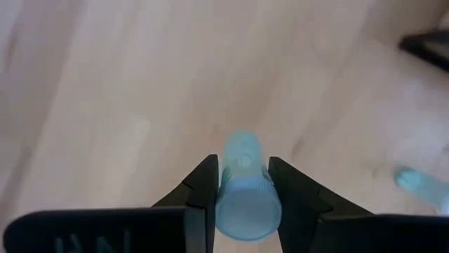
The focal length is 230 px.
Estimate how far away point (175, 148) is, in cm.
22.9
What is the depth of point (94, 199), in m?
0.239
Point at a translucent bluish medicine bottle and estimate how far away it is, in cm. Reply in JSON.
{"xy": [244, 186], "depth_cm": 7.8}
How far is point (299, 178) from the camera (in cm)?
7.8
